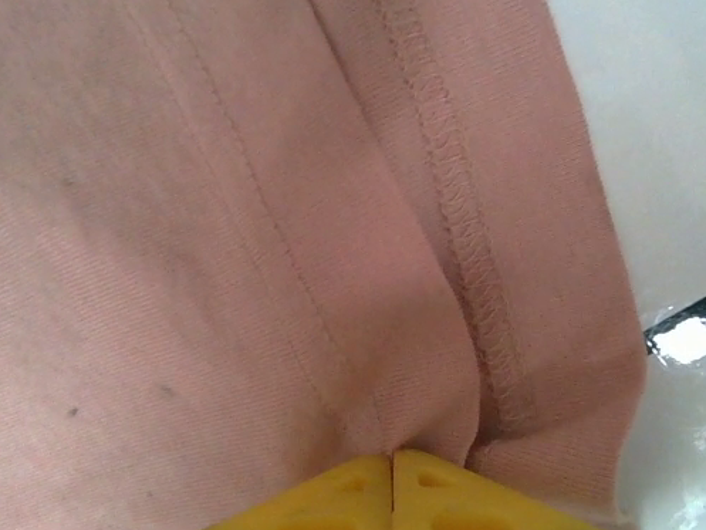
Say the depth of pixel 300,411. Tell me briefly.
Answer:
The camera is 9.6 centimeters from pixel 300,411.
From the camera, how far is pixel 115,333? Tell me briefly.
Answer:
I'd estimate 9.9 centimeters.
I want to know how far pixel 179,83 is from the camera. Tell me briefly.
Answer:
Estimated at 9.1 centimeters.
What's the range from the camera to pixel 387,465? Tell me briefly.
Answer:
It's roughly 8.5 centimeters from the lens.
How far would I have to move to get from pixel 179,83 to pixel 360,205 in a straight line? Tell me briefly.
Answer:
Estimated: 3.5 centimeters.
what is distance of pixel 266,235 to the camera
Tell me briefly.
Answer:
About 9.3 centimeters.
